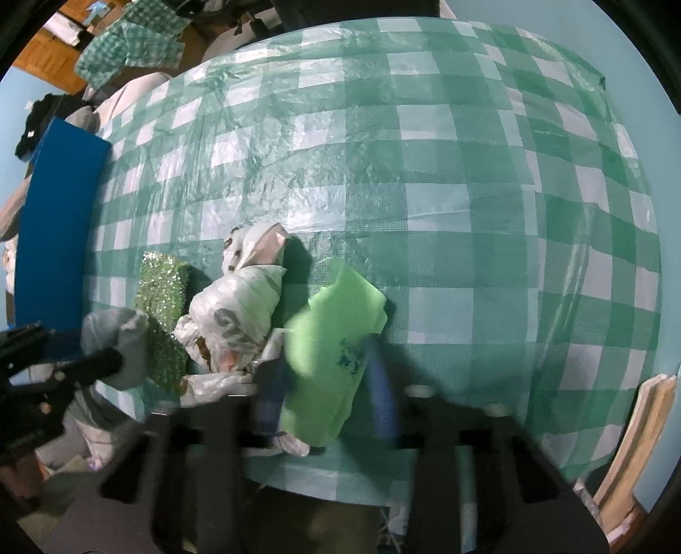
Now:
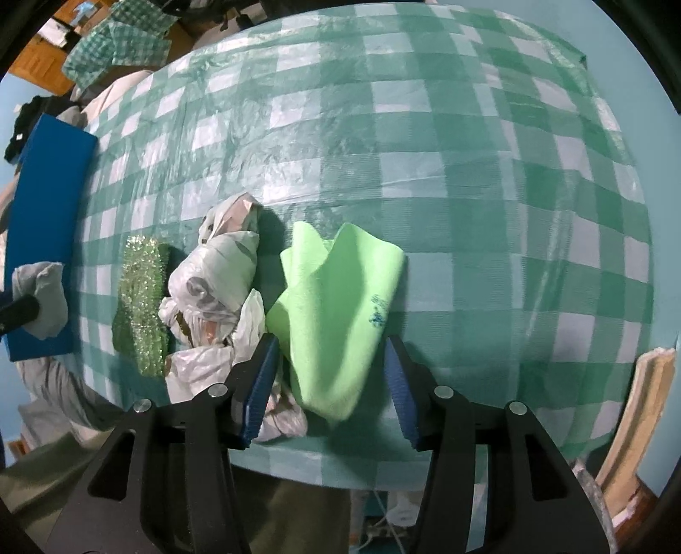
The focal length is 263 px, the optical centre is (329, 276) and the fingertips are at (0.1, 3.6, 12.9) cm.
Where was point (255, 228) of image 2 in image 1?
[281, 259]
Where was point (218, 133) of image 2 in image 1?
[238, 150]
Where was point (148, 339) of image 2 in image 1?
[166, 357]
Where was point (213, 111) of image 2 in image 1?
[233, 127]
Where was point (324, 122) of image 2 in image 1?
[350, 146]
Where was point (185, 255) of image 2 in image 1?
[207, 279]
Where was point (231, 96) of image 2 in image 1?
[251, 111]
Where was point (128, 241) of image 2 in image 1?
[144, 256]
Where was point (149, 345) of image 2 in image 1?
[166, 363]
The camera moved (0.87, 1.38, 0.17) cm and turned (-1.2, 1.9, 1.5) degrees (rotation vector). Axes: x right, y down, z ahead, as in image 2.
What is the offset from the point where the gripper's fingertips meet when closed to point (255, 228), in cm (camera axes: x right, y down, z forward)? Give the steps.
Same point in image 1: (281, 259)
Lens distortion: small
Without the rotation = (281, 259) rotated by (1.2, -1.9, -1.5) degrees = (271, 255)
Shift in y = 255 - 228 = 27 px
Pixels from centre = 255 - 276 = -21 px
Depth = (focal length * move down - pixels from centre * move ahead) / shift = (263 * 1.38 - (-21) * 0.17) / 27 = (362.94 - (-3.57)) / 27 = 366.51 / 27 = 13.6 cm
Right of the camera: about -4.0 cm
Down from the camera: about -2.6 cm
Offset = (right, down, depth) - fingertips = (-4.0, -2.6, 13.6) - (0.1, 3.6, 12.9) = (-4.1, -6.2, 0.7) cm
If I closed now, would that point be between the fingertips? no
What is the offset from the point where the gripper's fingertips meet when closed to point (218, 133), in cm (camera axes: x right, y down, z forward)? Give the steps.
Same point in image 1: (238, 150)
Lens distortion: too large to triangulate
Depth by eye: about 16.4 cm
Right of the camera: about -8.4 cm
Down from the camera: about -10.8 cm
Offset = (right, down, depth) - fingertips = (-8.4, -10.8, 16.4) - (0.1, 3.6, 12.9) = (-8.5, -14.4, 3.5) cm
If I closed now, would that point be between the fingertips? no
